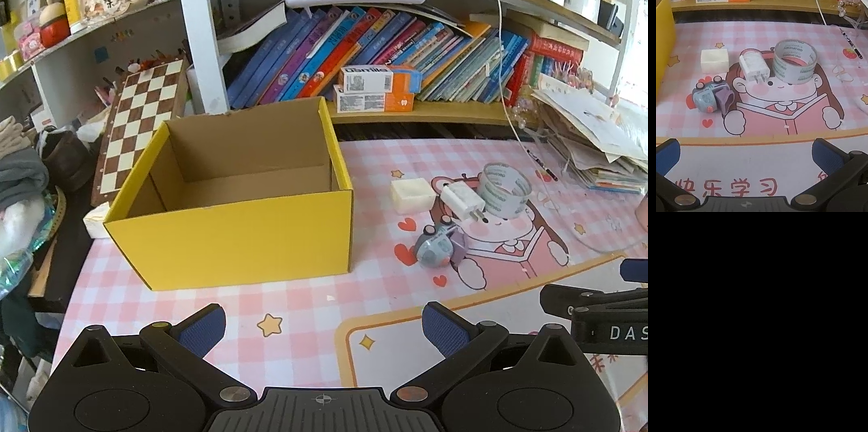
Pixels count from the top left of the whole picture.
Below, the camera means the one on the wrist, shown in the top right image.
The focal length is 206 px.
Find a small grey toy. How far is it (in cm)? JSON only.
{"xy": [712, 98], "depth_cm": 30.6}
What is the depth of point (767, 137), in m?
0.30
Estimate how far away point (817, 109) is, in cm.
33.5
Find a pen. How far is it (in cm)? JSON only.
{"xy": [850, 43], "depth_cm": 46.1}
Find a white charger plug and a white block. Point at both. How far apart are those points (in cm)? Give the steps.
White charger plug: at (754, 68), depth ≈ 36.1 cm
White block: at (714, 60), depth ≈ 37.0 cm
Offset across the image ≈ 7.3 cm
Depth offset = 37.0 - 36.1 = 0.9 cm
Distance = √(offset across the image² + depth offset²) = √(7.3² + 0.9²) = 7.4 cm
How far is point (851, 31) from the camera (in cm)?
50.5
